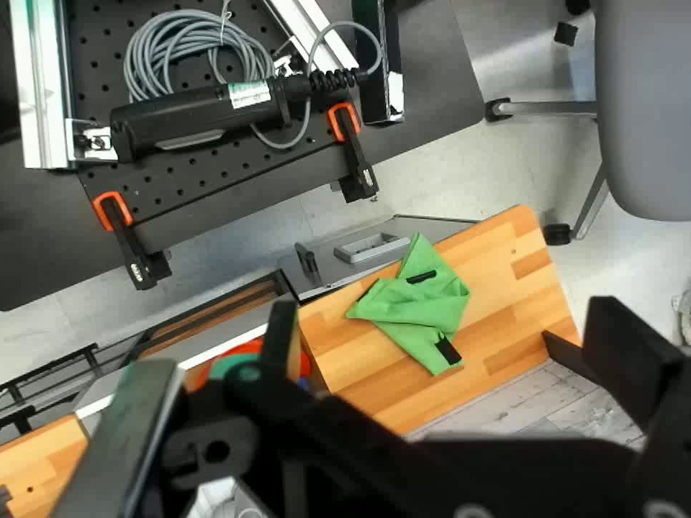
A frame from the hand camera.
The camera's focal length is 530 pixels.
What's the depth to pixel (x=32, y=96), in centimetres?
64.0 cm

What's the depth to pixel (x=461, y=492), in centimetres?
7.2 cm

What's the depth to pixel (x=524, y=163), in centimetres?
144.0 cm

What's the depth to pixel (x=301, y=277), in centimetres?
102.1 cm

